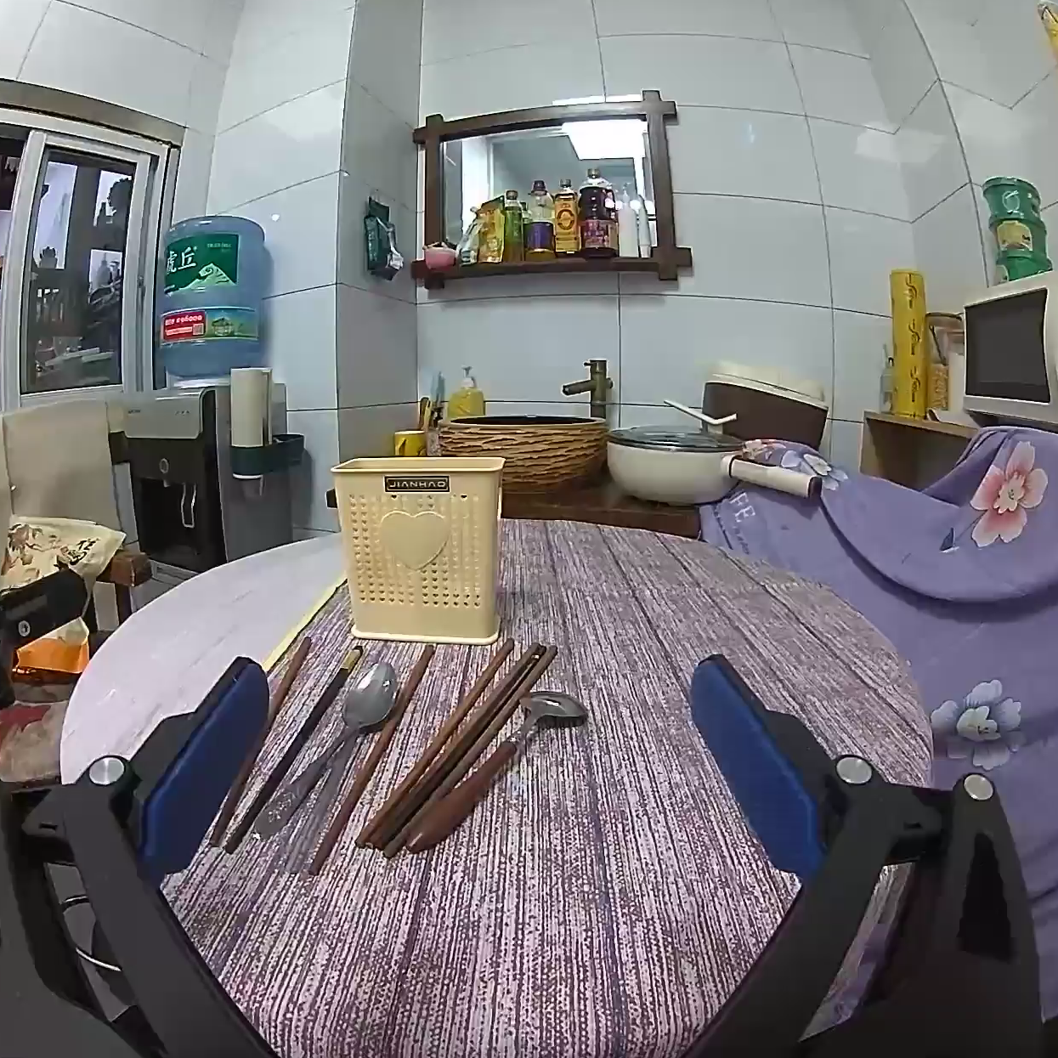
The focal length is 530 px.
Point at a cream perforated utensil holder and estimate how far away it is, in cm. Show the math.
Pixel: (417, 520)
Edges: (345, 550), (498, 550)
Size in the image = 498 − 345 = 153 px
Real size ≈ 13.0 cm
Depth = focal length × real size ÷ size in the image = 530 × 13.0 ÷ 153 = 45.0 cm
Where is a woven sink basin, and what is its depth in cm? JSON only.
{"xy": [550, 451], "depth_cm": 101.7}
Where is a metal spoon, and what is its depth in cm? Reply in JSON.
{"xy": [545, 708], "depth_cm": 32.6}
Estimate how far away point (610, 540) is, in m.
0.735
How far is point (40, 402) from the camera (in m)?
0.883
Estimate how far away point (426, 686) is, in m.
0.380
